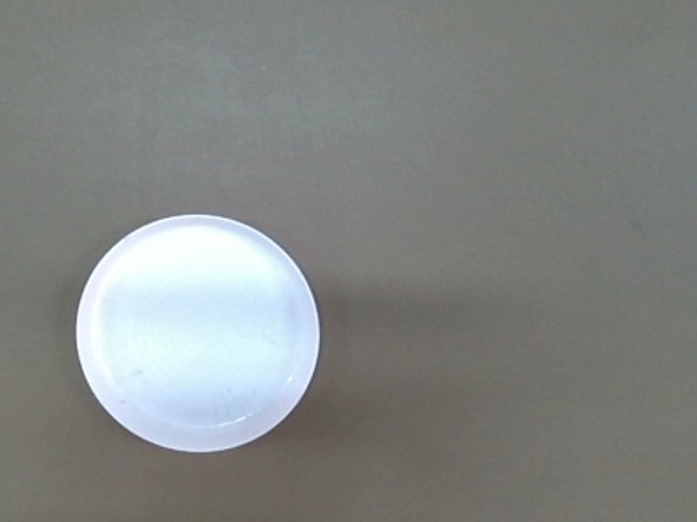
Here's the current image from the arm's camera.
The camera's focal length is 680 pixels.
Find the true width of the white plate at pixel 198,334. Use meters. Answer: ~0.187 m
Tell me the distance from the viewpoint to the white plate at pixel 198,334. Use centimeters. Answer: ~52.9 cm
